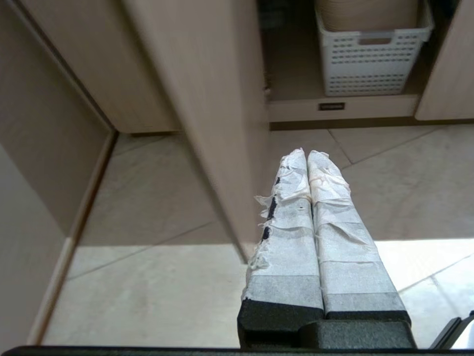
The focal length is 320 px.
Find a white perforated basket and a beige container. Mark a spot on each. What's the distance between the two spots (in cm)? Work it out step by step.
White perforated basket: pixel (365, 68), depth: about 81.5 cm
Beige container: pixel (348, 15), depth: about 71.4 cm
Offset across the image: about 10.6 cm
Depth offset = 81.5 - 71.4 = 10.1 cm
Total distance = sqrt(offset across the image^2 + depth offset^2) = sqrt(10.6^2 + 10.1^2) = 14.6 cm
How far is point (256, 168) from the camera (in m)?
0.70
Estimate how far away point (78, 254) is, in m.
0.77
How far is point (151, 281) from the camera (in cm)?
72.4
